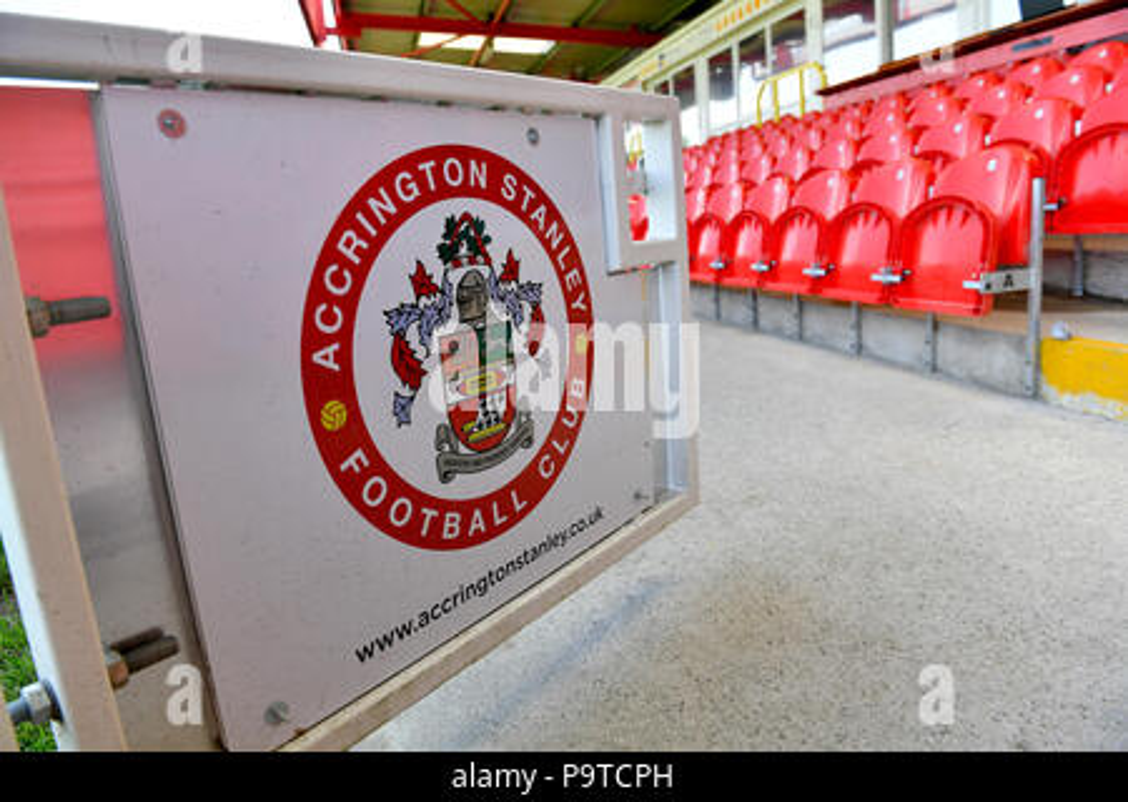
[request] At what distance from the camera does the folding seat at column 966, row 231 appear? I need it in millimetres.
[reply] The distance between the lens and the folding seat at column 966, row 231 is 2584 mm.
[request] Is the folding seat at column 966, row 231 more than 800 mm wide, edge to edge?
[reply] No
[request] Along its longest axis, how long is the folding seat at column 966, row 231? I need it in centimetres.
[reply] The longest measurement of the folding seat at column 966, row 231 is around 58.7 cm.
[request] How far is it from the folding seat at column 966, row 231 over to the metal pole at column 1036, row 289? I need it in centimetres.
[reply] The Euclidean distance from the folding seat at column 966, row 231 to the metal pole at column 1036, row 289 measures 27.9 cm.
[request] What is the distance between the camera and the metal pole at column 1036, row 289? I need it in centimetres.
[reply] Looking through the camera, the metal pole at column 1036, row 289 is about 241.8 cm away.
